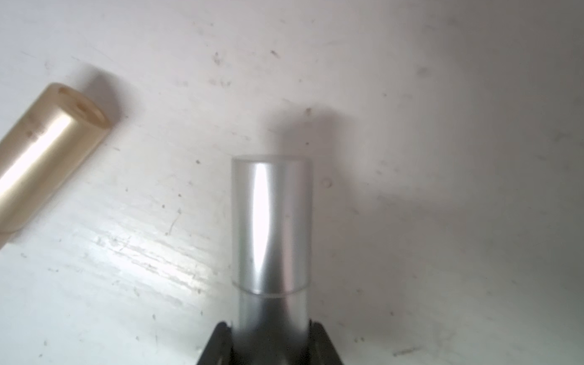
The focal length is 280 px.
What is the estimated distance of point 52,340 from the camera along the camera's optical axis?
100mm

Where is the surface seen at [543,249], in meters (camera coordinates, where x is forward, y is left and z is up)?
(0.111, -0.090, -0.022)

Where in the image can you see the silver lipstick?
[270, 224]

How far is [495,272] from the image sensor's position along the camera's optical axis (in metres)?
0.111

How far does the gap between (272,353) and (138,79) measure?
91mm

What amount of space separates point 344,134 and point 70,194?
0.327ft

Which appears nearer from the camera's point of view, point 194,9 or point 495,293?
point 194,9

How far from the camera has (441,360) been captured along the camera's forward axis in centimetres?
11.4

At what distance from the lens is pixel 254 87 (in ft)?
0.315

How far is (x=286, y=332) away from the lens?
3.04 inches

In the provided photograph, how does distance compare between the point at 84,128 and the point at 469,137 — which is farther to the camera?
the point at 469,137

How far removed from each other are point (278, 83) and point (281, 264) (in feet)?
0.186

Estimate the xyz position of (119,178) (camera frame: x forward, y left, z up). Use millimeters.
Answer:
(95, 61, 1)

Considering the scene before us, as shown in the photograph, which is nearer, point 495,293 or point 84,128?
point 84,128

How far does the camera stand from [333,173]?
0.336 ft

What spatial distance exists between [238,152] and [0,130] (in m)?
0.086

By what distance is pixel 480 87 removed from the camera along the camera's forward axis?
0.338ft

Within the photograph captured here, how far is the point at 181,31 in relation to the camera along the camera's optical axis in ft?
0.302
